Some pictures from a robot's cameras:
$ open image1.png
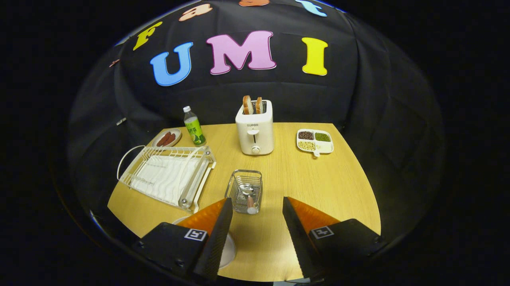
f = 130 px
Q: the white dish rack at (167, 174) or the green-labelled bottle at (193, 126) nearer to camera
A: That would be the white dish rack.
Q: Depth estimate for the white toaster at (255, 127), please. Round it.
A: 40 centimeters or so.
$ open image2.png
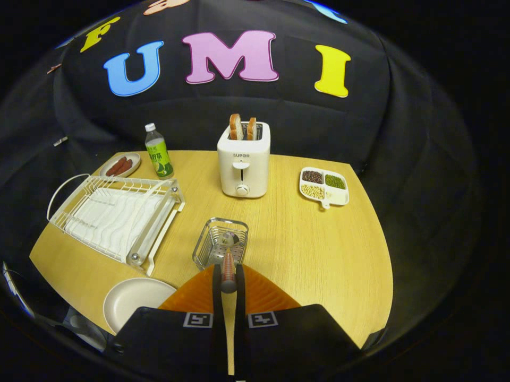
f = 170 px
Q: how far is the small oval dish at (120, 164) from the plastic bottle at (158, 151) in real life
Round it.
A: Straight line: 29 centimeters.
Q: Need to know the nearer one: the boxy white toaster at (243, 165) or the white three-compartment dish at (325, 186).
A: The boxy white toaster is in front.
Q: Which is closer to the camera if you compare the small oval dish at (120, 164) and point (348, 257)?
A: point (348, 257)
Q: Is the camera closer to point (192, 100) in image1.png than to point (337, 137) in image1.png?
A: no
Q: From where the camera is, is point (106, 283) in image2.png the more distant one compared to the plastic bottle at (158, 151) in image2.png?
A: no
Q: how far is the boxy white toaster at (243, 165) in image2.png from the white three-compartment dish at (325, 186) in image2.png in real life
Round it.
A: About 25 centimeters apart.
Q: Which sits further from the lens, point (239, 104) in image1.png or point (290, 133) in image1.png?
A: Point (239, 104) in image1.png is the more distant one.
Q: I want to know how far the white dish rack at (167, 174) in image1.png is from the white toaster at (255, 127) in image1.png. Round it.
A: Approximately 40 centimeters.
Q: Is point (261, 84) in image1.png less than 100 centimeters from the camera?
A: yes
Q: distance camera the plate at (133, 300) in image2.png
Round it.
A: Maybe 20 centimeters.
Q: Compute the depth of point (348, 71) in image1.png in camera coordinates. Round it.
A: It's roughly 52 centimeters from the lens.
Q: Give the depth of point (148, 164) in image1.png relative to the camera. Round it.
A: Estimated at 46 centimeters.
